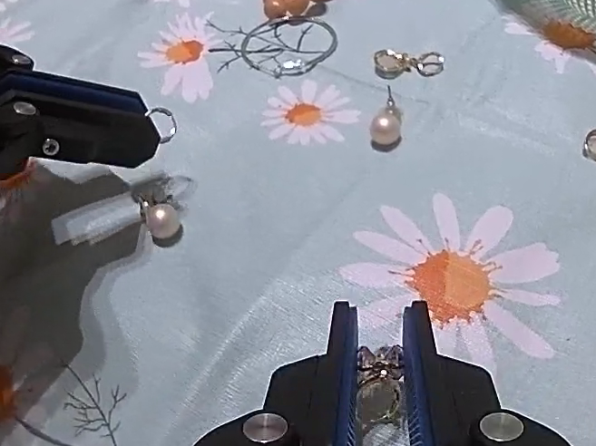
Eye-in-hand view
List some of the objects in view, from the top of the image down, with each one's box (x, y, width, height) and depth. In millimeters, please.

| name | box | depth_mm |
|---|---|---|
| silver clasp jewelry | [374, 49, 71, 30] | 244 |
| pearl earring | [370, 87, 32, 63] | 217 |
| pearl earring | [140, 198, 42, 45] | 186 |
| silver clasp jewelry | [356, 345, 49, 83] | 140 |

